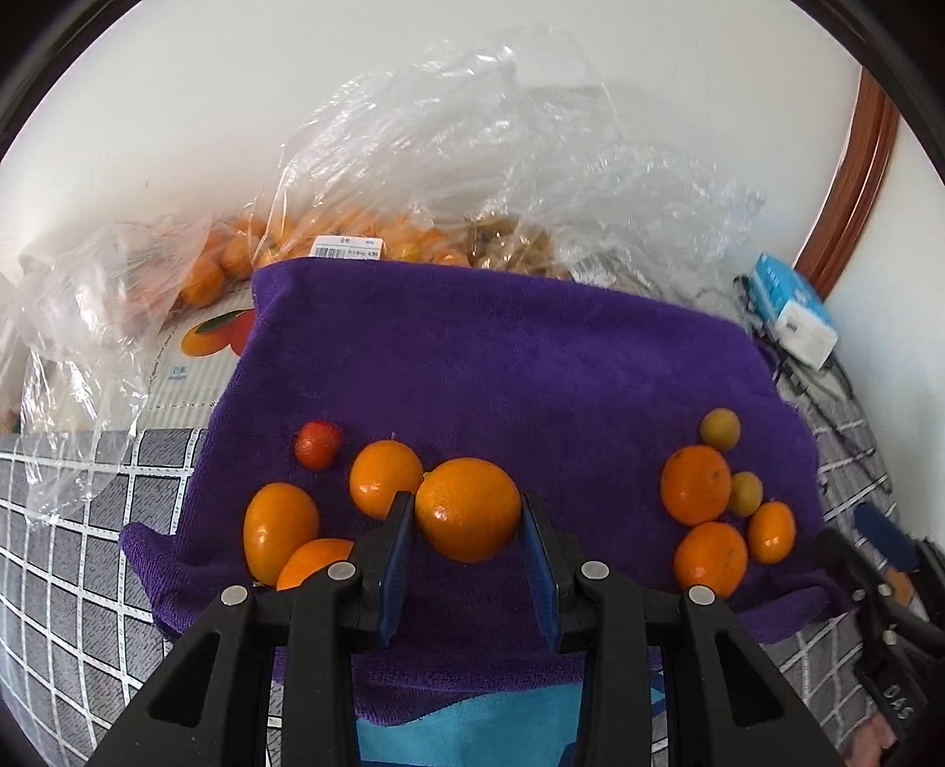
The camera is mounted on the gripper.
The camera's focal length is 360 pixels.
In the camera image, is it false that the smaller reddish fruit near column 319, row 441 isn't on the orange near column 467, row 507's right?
no
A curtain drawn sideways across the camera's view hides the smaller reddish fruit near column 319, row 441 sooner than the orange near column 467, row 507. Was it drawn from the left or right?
left
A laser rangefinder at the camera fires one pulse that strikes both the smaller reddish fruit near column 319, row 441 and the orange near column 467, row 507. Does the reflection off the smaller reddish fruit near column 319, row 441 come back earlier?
no
